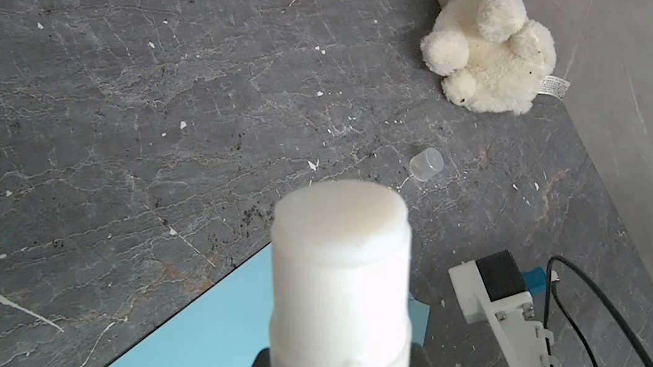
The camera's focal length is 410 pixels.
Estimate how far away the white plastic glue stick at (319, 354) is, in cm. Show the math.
Actual span ~ 2.3 cm
Edges: (270, 354), (409, 354)
Span in the image = 409 - 270 = 139 px
Distance = focal length * actual span / span in the image = 410 * 2.3 / 139 = 6.8 cm
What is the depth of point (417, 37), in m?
0.540
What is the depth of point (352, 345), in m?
0.062
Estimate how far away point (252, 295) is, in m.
0.289
